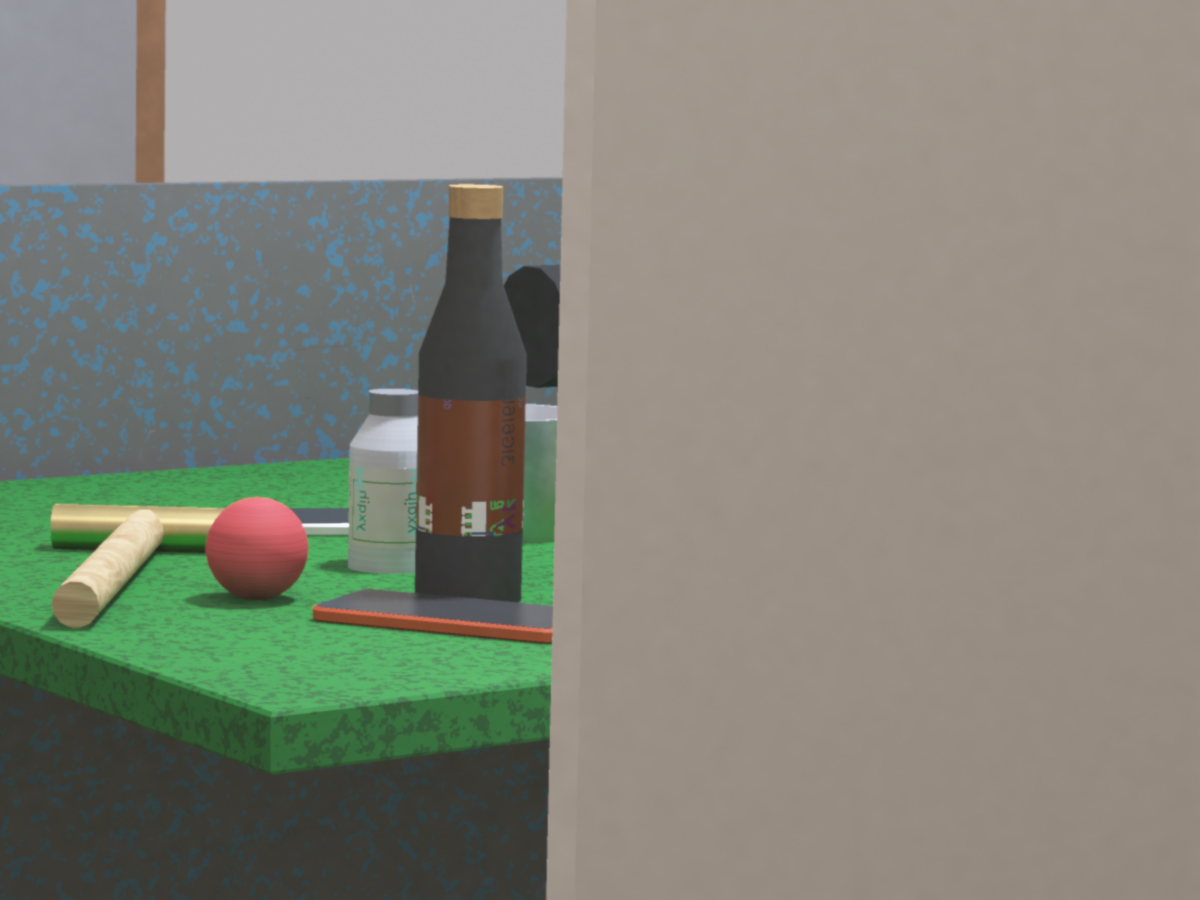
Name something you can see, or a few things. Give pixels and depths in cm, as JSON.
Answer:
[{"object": "ball", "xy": [257, 548], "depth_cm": 194.9}, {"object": "bottle", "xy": [471, 417], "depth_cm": 195.7}]

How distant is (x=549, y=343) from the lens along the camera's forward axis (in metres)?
2.281

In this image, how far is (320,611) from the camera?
6.273 ft

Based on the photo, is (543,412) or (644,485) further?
(543,412)

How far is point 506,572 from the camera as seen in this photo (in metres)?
1.978

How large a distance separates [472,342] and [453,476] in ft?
0.245

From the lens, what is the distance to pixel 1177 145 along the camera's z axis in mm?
1617

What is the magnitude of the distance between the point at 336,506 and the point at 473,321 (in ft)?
1.357

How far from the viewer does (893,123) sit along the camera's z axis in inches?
59.68

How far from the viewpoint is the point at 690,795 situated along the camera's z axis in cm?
149.3

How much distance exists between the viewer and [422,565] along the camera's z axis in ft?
6.501

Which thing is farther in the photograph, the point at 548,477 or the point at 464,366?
the point at 548,477

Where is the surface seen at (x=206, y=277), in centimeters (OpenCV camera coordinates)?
(-27.8, -12.2, 252.2)

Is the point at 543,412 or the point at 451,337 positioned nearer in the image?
the point at 451,337

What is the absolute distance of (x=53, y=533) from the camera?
212.8 cm

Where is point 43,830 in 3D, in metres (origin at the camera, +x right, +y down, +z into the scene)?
(-0.390, 0.266, 2.497)

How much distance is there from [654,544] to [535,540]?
74.4cm

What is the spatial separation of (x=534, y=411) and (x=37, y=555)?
0.340 meters
